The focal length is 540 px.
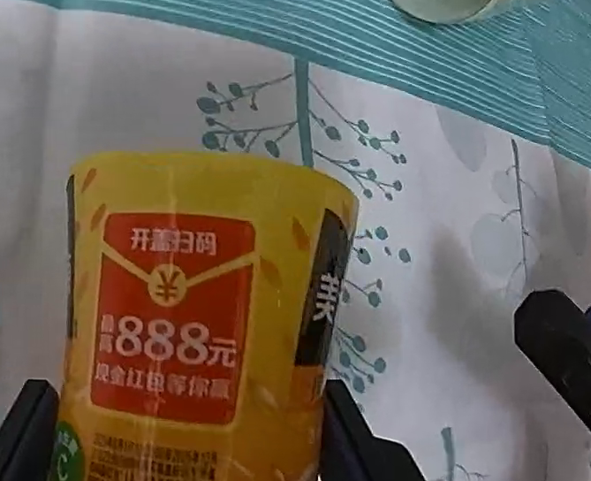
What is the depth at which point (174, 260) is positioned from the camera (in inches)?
3.42

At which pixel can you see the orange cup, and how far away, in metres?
(192, 453), 0.082 metres

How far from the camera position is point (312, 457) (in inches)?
3.79

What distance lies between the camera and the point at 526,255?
0.244 metres

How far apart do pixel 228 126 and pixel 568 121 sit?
231 mm

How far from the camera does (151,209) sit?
8.9 cm

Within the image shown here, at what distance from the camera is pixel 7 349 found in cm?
12.0

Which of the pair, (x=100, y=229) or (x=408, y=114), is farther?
(x=408, y=114)

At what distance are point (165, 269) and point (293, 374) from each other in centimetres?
2.8

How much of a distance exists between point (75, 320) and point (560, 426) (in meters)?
0.252

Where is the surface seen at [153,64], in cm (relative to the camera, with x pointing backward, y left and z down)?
(-15.4, 4.1, -5.3)

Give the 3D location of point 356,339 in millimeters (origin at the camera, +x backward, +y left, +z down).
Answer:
(-180, -21, 32)

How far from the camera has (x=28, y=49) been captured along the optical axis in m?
0.133

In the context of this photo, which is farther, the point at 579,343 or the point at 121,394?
the point at 579,343

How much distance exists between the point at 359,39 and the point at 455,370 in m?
0.133

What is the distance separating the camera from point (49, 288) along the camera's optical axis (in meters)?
0.128

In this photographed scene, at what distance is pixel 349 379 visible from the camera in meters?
0.176

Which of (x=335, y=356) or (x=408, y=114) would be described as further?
(x=408, y=114)
